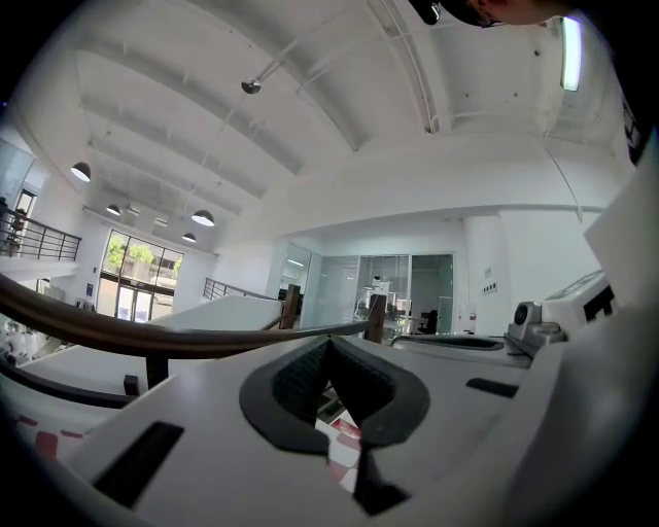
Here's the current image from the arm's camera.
Would the ribbed white ceiling near (310,125) be more than 1m from the camera in this shot? Answer yes or no.
Answer:
Yes
How far does the point at (289,144) lie from the point of view of this shot? Roughly is fine.
Answer:
That's 2.5m.
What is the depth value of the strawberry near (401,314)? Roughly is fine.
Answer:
The camera can't see the strawberry from here.
